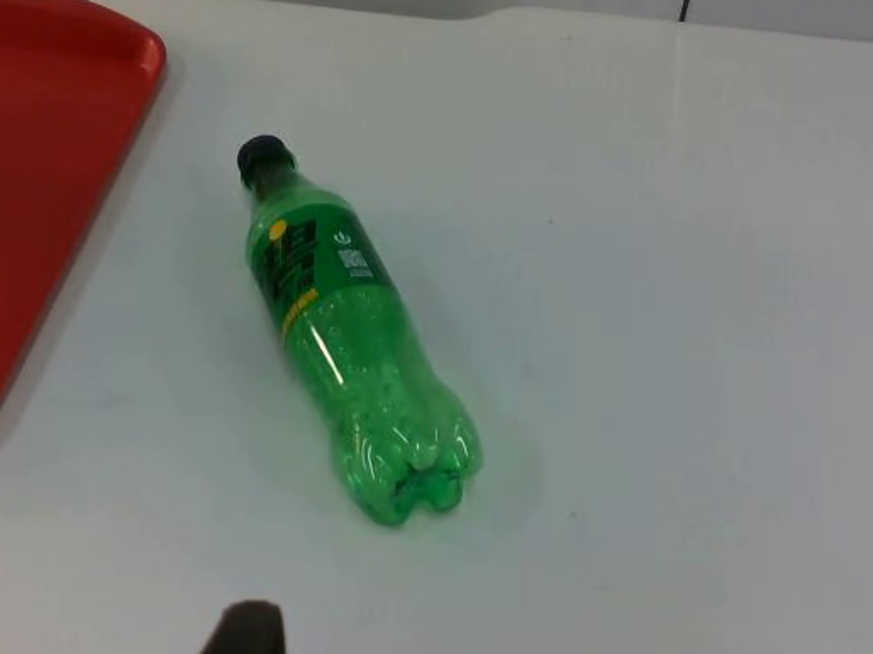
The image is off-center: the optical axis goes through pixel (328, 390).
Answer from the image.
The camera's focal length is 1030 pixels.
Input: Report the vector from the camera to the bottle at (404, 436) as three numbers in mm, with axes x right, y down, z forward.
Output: (32, 19, 438)
